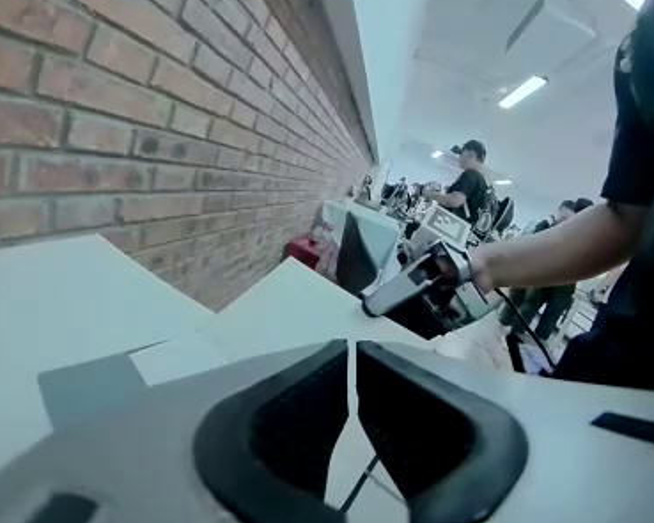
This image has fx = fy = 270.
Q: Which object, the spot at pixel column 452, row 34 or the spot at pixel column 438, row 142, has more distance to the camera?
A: spot at pixel column 438, row 142
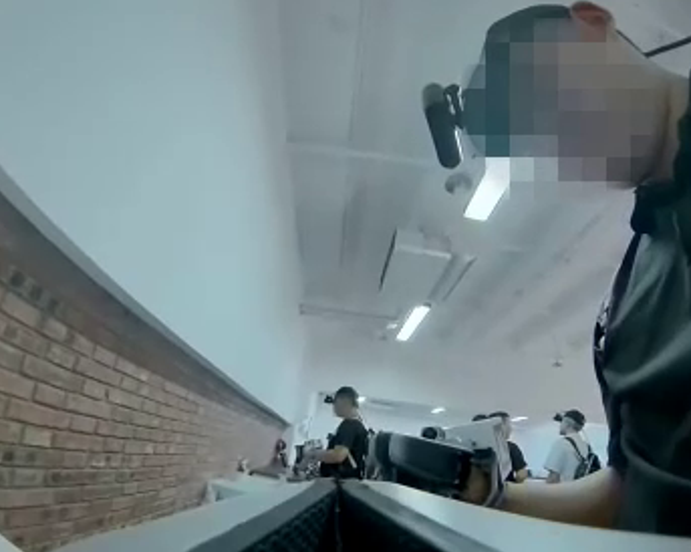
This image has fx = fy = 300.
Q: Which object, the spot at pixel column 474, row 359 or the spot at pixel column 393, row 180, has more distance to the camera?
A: spot at pixel column 474, row 359
